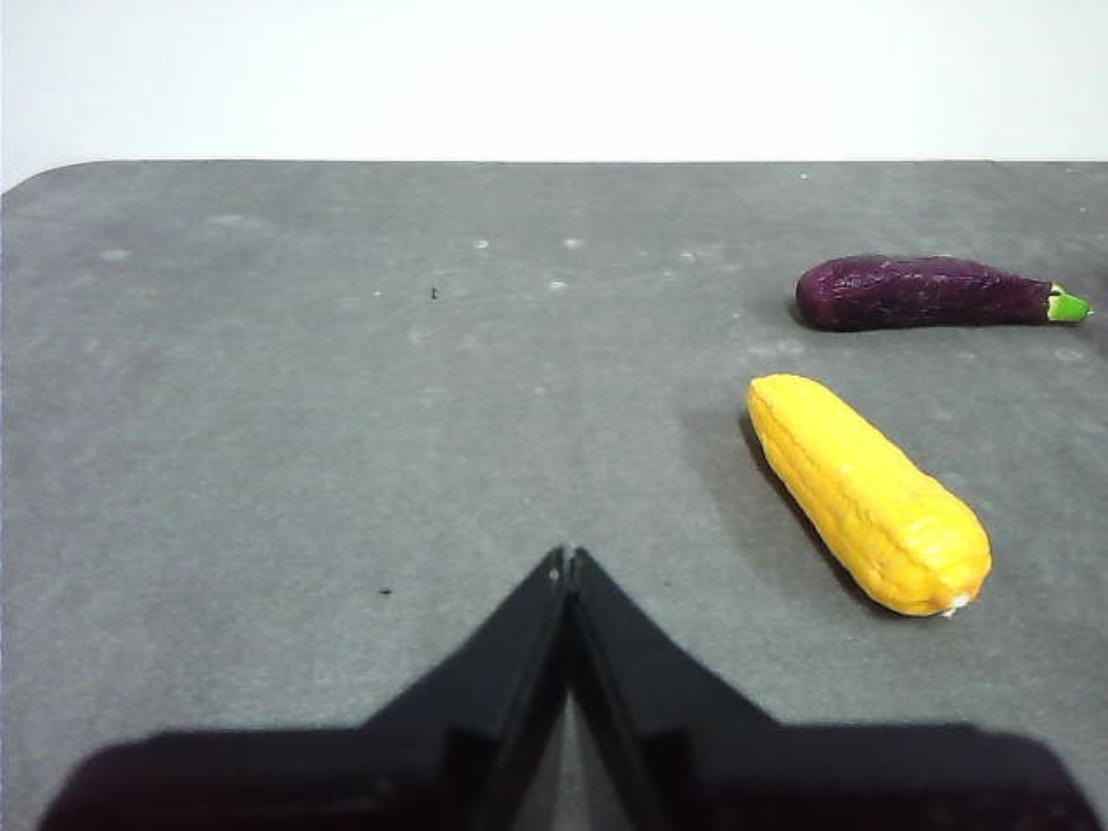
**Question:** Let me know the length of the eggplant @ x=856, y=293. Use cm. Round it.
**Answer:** I'd say 16cm.

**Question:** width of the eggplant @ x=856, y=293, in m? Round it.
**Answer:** Just about 0.04m.

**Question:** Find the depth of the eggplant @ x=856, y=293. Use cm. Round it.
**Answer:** I'd estimate 44cm.

